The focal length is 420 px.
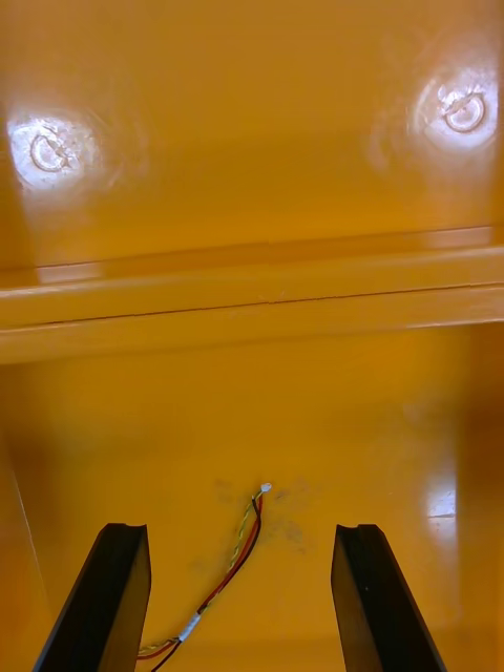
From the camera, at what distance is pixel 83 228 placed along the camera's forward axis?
21.6 cm

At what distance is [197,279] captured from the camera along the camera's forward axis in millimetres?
158

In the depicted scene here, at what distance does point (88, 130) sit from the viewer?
0.204 meters

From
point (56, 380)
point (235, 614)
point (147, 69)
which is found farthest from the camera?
point (235, 614)

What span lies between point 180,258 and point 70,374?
0.313 ft

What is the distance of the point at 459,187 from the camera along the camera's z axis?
0.209 m

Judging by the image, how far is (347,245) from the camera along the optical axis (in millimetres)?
198

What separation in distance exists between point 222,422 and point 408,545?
14.5cm

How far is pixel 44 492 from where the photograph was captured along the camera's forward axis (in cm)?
25.4

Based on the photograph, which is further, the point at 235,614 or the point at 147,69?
the point at 235,614

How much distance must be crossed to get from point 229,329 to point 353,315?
4.8 cm

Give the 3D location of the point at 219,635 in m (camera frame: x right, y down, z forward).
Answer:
(-0.016, 0.205, 0.280)

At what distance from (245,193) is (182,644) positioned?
0.296m

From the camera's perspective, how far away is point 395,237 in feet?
0.690

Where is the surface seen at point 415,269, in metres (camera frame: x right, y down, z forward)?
(0.065, -0.025, 0.156)

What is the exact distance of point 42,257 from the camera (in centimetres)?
22.0

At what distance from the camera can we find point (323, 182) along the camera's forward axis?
0.209 m

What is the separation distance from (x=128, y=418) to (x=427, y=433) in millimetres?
175

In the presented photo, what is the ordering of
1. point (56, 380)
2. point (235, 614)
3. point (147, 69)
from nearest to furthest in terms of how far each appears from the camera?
point (147, 69), point (56, 380), point (235, 614)

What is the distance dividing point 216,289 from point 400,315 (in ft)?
0.235

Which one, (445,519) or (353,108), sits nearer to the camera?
(353,108)

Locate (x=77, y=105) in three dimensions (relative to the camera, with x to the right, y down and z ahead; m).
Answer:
(-0.081, -0.113, 0.201)

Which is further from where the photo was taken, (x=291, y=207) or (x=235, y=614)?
(x=235, y=614)
